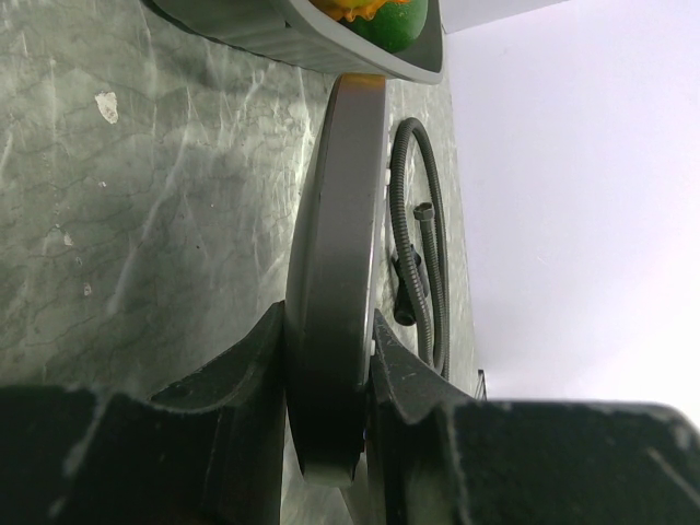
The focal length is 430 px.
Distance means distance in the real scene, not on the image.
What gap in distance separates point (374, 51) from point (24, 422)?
212 mm

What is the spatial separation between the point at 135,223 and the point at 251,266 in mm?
68

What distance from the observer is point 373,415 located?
82mm

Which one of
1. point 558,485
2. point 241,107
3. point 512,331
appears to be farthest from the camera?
point 512,331

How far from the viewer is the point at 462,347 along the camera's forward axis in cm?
74.2

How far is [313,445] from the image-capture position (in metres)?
0.10

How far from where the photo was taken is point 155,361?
0.15m

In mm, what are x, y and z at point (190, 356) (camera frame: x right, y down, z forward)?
(-62, 36, 168)

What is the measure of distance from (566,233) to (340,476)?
84.2 centimetres

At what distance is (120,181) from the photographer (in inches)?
5.70

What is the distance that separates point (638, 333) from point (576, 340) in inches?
4.20

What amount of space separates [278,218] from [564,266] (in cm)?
76.0

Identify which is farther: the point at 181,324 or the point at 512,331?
the point at 512,331

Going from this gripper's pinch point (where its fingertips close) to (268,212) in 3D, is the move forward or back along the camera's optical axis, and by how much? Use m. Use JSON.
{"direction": "forward", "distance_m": 0.077}

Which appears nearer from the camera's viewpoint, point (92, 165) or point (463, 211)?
point (92, 165)

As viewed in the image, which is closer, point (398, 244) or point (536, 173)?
point (398, 244)

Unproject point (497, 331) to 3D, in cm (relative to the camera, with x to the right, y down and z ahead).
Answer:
(31.8, 14.2, 91.4)

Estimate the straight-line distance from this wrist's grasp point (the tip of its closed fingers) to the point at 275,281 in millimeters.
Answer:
85

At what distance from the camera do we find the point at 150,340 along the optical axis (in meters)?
0.15

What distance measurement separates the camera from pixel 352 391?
0.302 ft

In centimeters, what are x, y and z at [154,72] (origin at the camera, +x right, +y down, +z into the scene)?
(-7.4, -7.3, 16.1)

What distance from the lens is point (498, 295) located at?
2.944 ft

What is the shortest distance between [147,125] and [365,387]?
0.13m

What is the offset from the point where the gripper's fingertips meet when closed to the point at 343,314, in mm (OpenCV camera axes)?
(5, -7, -60)

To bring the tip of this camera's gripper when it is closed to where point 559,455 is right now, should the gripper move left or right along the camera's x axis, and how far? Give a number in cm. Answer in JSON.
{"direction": "right", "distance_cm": 2.1}

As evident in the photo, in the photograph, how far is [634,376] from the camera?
824 mm

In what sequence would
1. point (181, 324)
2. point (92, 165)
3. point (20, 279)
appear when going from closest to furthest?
point (20, 279)
point (92, 165)
point (181, 324)
